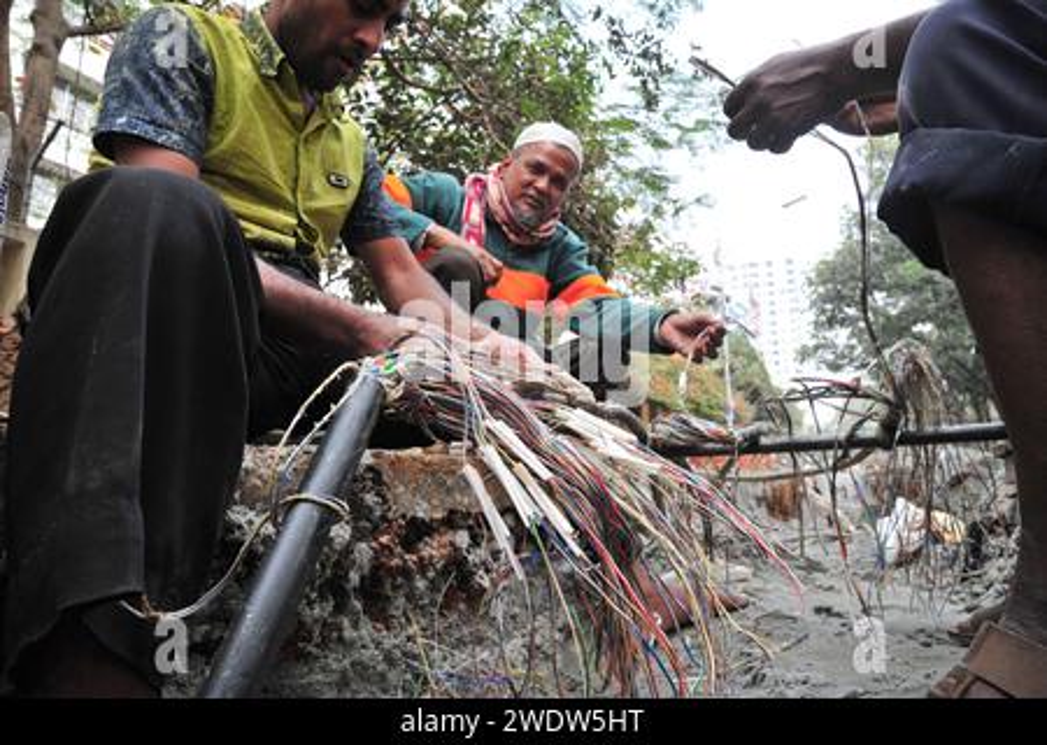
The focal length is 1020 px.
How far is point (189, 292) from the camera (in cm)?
104.9
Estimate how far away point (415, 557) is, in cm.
135.9
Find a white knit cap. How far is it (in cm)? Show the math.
Position in the image: (554, 138)
Edge pixels: (520, 133), (580, 147)
Span in pixels = √((580 - 520)² + (147 - 133)²) = 62 px
Physical span ≈ 17.7 cm
Distance = focal length · physical span / span in pixels = 1020 · 17.7 / 62 = 291.2 cm
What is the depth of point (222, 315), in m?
1.071
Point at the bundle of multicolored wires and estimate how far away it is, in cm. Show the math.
Position in the image: (575, 504)
Edge pixels: (417, 345), (715, 685)
Span in pixels = √((715 - 417)² + (685 - 345)²) = 452 px
Physical span ≈ 55.6 cm
Distance = focal length · physical span / span in pixels = 1020 · 55.6 / 452 = 125.5 cm
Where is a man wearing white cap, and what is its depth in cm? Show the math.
Position in the image: (531, 247)
Edge pixels: (389, 178), (713, 355)
Span in pixels = √((713 - 389)² + (355 - 178)²) = 369 px
Physical span ≈ 101.2 cm
Distance = focal length · physical span / span in pixels = 1020 · 101.2 / 369 = 279.7 cm
